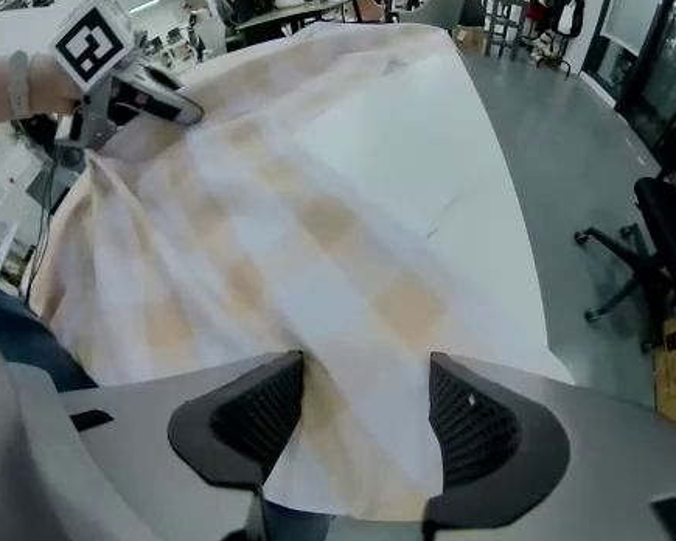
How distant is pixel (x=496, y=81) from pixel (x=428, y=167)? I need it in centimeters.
247 cm
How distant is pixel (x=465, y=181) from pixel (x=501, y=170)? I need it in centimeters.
3 cm
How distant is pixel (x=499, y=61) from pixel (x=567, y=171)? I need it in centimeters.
192 cm
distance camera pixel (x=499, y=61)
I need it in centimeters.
161 cm
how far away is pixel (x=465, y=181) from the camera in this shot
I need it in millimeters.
134 mm
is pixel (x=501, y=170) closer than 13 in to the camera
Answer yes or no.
Yes
